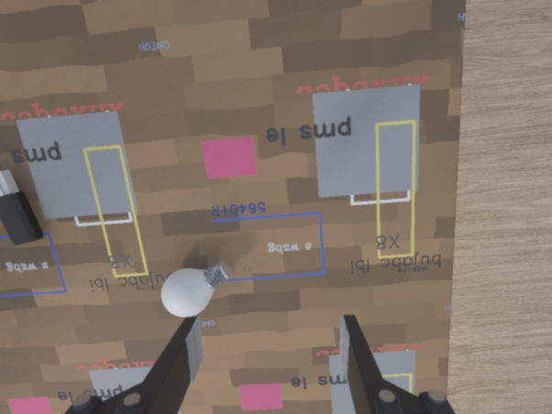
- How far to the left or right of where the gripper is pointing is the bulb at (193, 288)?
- Just about 5.3 cm to the left.
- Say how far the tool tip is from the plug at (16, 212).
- About 18.9 cm.
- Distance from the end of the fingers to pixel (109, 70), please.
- Estimated at 18.4 cm.
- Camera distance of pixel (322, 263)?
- That's 22.6 cm.
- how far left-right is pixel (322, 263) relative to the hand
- 3.2 cm to the right.
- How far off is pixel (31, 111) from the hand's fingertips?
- 20.5 cm from the fingertips.
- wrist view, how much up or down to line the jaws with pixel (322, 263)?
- Just 0.3 cm up.
